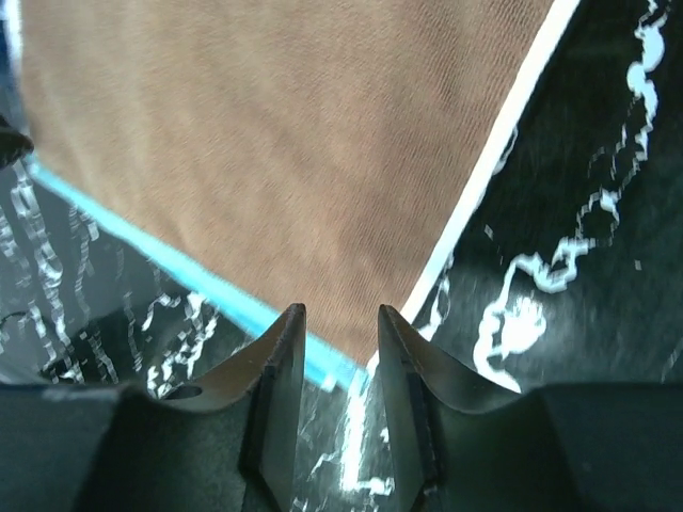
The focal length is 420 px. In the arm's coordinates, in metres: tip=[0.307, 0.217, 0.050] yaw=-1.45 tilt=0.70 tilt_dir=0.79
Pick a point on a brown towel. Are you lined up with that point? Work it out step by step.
Brown towel: at (295, 141)
Spot straight below the gripper: (379, 282)
Offset right in the picture ≈ -0.035 m
Offset up in the picture ≈ 0.057 m
Picture right, in the arm's axes = (cos(yaw), sin(yaw)) = (cos(-1.45), sin(-1.45)) = (0.121, -0.993)
Picture up, in the arm's axes = (-sin(yaw), cos(yaw)) = (0.993, 0.121)
Move = offset right · picture right + offset up · picture up = -0.035 · (0.121, -0.993) + 0.057 · (0.993, 0.121) = (0.052, 0.042) m
Target = tip + move = (0.307, 0.217) + (0.052, 0.042) = (0.359, 0.259) m
Length of the move = √(0.052² + 0.042²) = 0.067 m
Lined up (within 0.02 m)? 0.067 ≥ 0.02, so no
